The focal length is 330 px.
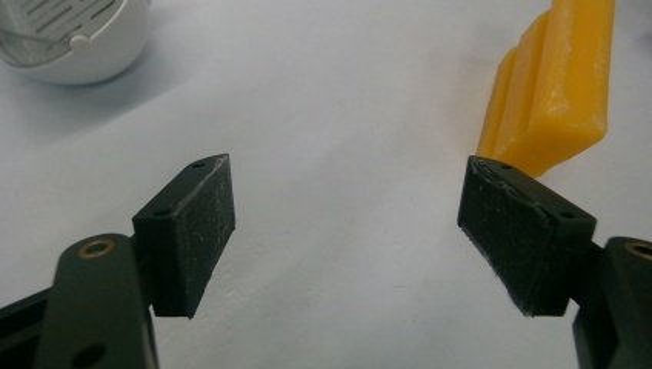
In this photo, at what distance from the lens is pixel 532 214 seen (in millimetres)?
75

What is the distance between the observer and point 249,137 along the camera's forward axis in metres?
0.207

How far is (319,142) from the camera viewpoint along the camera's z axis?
210 millimetres

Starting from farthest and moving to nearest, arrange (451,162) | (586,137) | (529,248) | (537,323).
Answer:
(451,162), (537,323), (586,137), (529,248)

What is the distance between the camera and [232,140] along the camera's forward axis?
0.205m

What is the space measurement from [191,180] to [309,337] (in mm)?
113

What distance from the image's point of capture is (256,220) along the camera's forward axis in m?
0.186

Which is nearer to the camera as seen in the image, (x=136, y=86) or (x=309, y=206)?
(x=309, y=206)

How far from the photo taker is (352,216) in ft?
0.631

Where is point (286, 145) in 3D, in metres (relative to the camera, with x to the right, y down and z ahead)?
(-0.023, -0.024, 0.207)

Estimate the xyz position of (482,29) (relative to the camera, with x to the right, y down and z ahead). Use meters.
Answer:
(0.125, -0.122, 0.262)

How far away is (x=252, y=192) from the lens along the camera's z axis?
19.3cm

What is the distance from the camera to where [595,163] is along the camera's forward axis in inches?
8.82

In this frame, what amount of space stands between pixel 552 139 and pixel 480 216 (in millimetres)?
96

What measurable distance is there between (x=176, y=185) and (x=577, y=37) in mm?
198

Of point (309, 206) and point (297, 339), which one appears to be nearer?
point (297, 339)

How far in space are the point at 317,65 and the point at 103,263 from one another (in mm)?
199

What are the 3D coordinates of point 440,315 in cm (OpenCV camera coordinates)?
(6.1, 7.0, 17.5)

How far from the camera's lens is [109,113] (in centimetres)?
20.5

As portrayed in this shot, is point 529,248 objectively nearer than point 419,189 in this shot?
Yes

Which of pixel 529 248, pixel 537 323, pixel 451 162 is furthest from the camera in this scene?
pixel 451 162

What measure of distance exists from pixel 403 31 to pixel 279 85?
108 millimetres

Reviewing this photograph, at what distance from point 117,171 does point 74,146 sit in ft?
0.103
